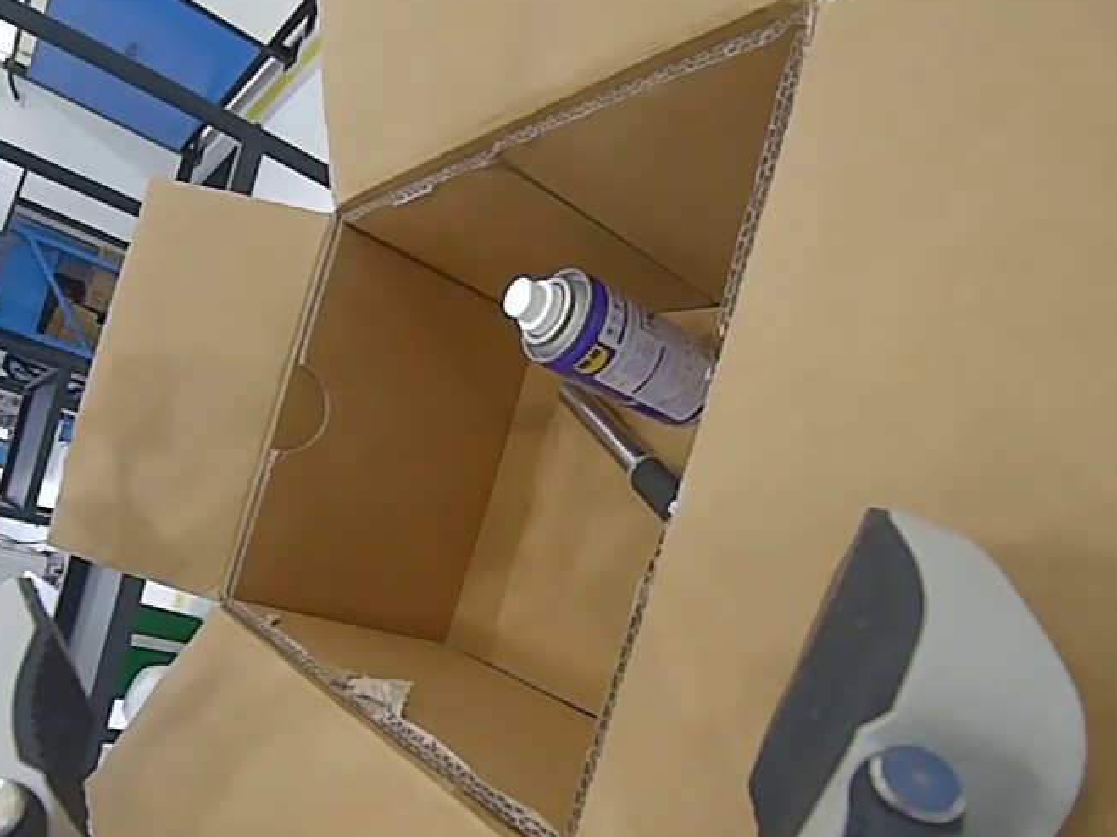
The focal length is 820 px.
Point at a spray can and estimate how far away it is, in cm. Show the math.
Pixel: (578, 324)
Edges: (586, 385), (629, 299)
Apparent size = √((629 - 586)² + (385 - 299)²) = 96 px
Physical size ≈ 4.2 cm
Depth = focal length · physical size / apparent size = 820 · 4.2 / 96 = 35.9 cm
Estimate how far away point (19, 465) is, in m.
1.717
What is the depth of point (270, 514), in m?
0.474
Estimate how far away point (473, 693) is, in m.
0.386
